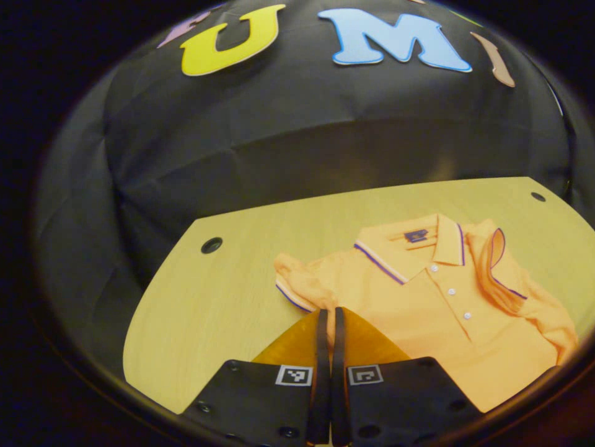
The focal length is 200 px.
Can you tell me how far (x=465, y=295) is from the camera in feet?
0.54

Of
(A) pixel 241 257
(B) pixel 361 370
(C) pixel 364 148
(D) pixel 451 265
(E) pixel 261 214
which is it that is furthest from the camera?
(E) pixel 261 214

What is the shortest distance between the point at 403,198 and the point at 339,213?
0.516 ft

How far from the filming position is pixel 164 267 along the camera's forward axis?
1.304 feet

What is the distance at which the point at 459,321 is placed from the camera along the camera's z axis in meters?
0.14

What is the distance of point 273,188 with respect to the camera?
526 mm

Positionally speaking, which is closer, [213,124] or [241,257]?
[241,257]

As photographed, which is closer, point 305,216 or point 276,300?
point 276,300

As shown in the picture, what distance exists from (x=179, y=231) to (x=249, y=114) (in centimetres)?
52.5

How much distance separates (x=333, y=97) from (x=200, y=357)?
0.60 m

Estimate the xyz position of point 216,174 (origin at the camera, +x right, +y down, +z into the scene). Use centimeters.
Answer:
(-23.7, -15.7, 52.4)

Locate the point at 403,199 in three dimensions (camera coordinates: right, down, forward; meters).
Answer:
(0.240, -0.064, 0.404)

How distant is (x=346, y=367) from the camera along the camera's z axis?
0.06 metres

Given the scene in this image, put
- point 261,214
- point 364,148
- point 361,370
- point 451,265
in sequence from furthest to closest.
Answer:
point 261,214
point 364,148
point 451,265
point 361,370

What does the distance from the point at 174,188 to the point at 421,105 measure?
2.528ft

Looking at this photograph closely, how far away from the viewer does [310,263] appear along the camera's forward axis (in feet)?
0.99

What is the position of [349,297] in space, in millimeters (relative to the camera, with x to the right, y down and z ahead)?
(62, 106, 227)

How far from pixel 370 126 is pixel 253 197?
1.224ft

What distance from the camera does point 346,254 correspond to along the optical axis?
29.8cm

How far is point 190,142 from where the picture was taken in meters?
0.48

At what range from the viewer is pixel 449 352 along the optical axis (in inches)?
4.32

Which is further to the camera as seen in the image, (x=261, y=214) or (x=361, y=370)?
(x=261, y=214)

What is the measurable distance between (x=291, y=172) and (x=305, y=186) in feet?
0.18
